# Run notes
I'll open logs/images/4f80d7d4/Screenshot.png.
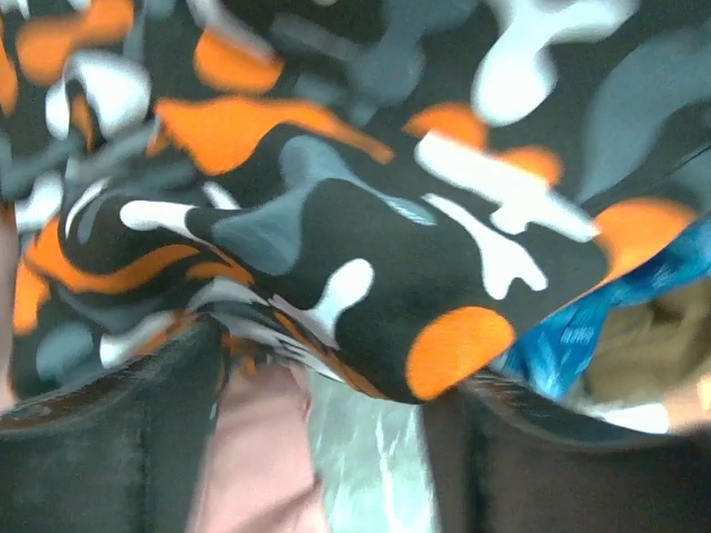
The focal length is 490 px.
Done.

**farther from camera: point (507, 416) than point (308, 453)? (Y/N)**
N.

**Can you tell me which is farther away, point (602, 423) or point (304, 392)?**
Point (304, 392).

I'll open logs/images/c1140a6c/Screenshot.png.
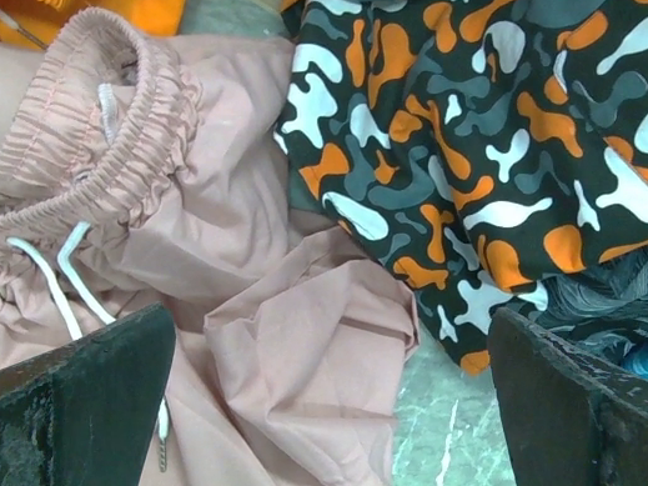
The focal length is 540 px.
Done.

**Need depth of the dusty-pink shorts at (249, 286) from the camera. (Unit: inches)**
12.2 inches.

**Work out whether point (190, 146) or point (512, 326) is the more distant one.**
Point (190, 146).

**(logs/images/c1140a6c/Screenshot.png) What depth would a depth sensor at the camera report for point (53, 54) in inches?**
10.6 inches.

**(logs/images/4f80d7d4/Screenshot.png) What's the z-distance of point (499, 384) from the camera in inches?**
3.7 inches.

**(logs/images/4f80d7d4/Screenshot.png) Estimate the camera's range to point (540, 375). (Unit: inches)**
15.8 inches.

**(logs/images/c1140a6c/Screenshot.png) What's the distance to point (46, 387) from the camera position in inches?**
3.5 inches.

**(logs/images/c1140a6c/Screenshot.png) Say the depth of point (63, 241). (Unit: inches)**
10.5 inches.

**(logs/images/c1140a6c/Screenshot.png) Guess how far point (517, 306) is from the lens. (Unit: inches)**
13.9 inches.

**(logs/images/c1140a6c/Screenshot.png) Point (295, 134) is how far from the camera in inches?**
13.6 inches.

